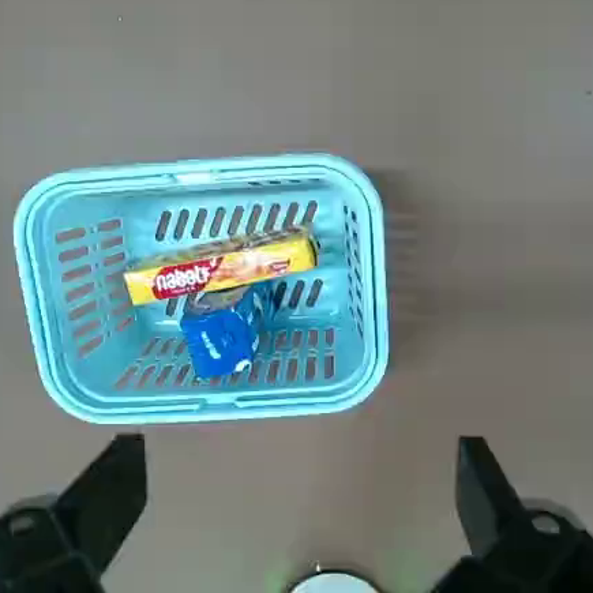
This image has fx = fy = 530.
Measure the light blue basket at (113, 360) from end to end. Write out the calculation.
Real size ≈ 32.3 cm
Endpoints: (25, 300), (385, 279)
Size in pixels = √((385 - 25)² + (300 - 279)²) = 361 px
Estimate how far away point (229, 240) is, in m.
0.62
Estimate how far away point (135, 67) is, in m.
0.60
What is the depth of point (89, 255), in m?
0.55
